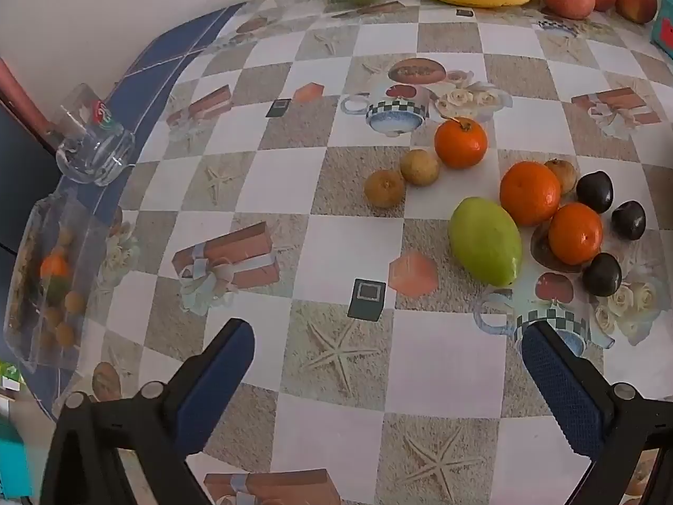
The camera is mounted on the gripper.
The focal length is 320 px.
Operator: If the small round brown fruit at (x=384, y=187) were turned to face away from the green fruit at (x=486, y=244), which way would it face in the image, right or left?
Robot: left
Operator: With x increasing to the right across the image, is the x-coordinate of the green fruit at (x=486, y=244) greater than that of the small round brown fruit at (x=384, y=187)?
Robot: yes
